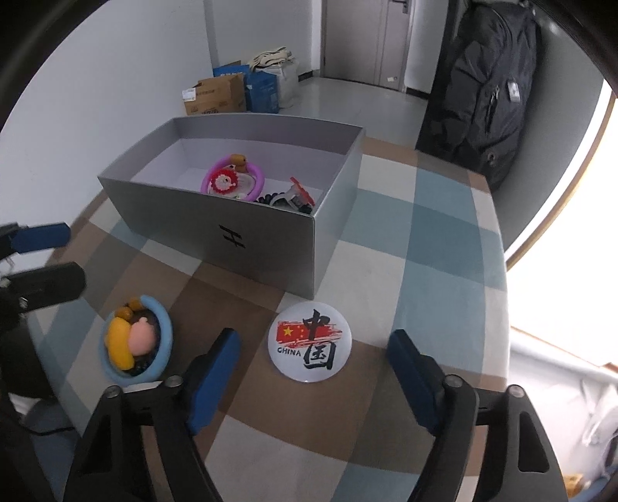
In this picture, how far from the camera is the surface at (218, 76), in centimetres?
88.9 cm
Hey, which is nearer the camera, the surface at (357, 307) or the checked tablecloth at (433, 247)?
the surface at (357, 307)
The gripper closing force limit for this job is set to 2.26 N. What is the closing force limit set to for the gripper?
2.26 N
In this picture, how far from the camera is the surface at (360, 194), in centimetres?
18.6 cm
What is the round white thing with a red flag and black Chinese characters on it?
A round badge
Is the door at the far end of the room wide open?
No, the door at the far end is shut.
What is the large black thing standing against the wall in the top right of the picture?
It looks like a big black bag with zips.
I'd like the distance from the camera to the surface at (461, 279). [centimetres]
14.0 cm
